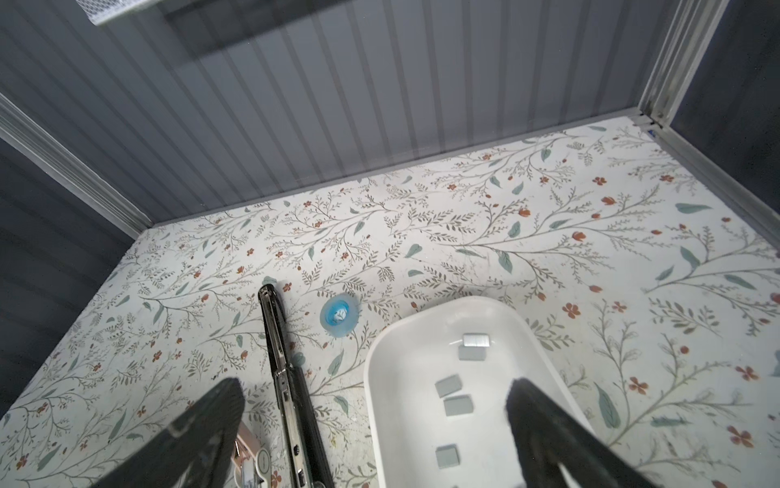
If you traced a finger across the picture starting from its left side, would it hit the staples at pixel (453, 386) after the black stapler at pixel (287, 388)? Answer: yes
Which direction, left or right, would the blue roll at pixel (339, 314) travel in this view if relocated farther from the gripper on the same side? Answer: left
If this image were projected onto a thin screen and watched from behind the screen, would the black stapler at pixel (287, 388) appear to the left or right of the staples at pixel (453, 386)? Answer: right
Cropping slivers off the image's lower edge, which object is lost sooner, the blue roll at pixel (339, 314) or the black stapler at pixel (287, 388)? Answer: the black stapler
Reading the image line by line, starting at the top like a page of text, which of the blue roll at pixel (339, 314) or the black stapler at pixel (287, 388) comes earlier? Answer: the blue roll
